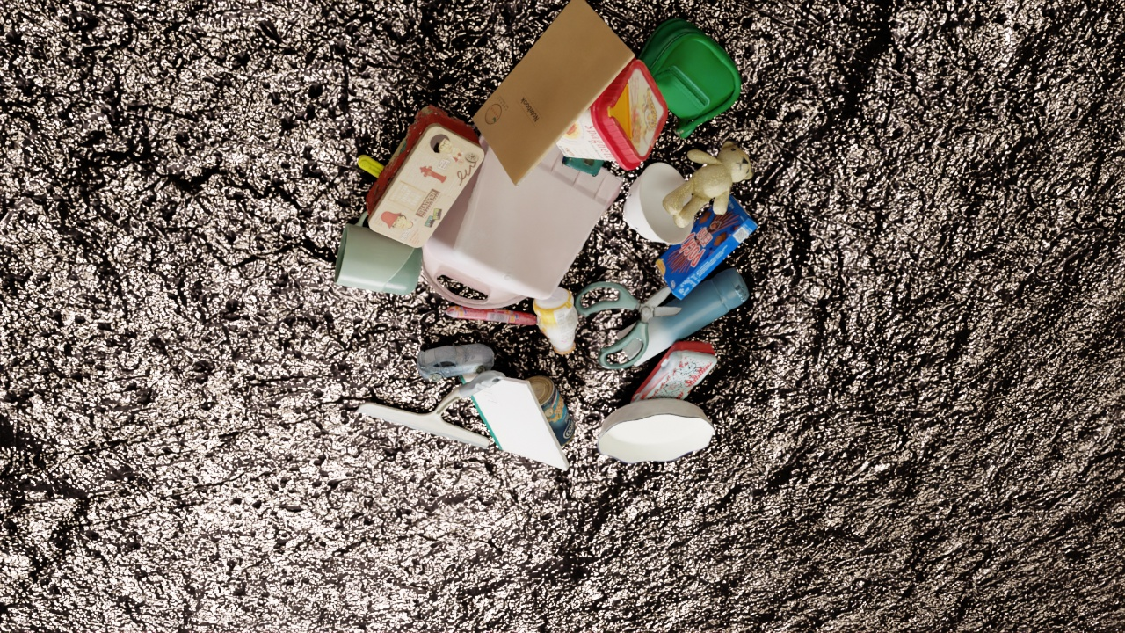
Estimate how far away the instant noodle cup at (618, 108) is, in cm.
102.0
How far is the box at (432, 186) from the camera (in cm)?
105.1
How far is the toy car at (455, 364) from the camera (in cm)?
126.3
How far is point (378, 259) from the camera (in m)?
1.074
